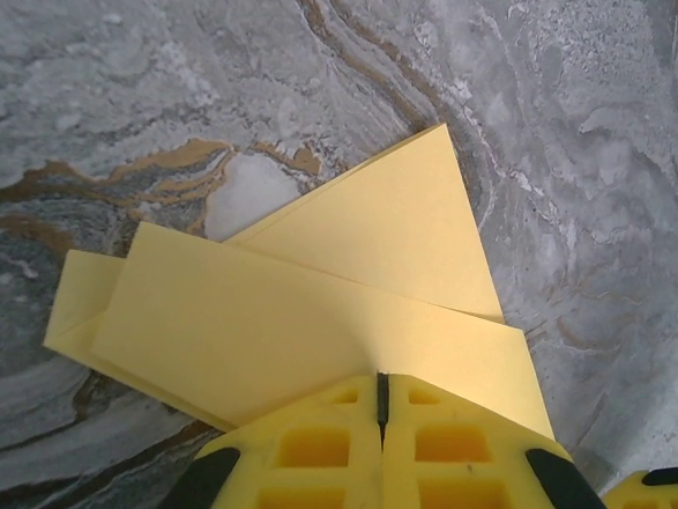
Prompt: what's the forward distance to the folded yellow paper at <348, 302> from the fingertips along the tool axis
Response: ~0.005 meters

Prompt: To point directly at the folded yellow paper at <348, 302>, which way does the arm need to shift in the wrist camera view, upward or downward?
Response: up

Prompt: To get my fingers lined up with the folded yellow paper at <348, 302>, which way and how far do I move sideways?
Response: left by 0.007 meters

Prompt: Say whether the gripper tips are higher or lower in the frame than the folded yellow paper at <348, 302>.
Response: lower

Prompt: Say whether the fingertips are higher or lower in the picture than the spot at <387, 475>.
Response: higher

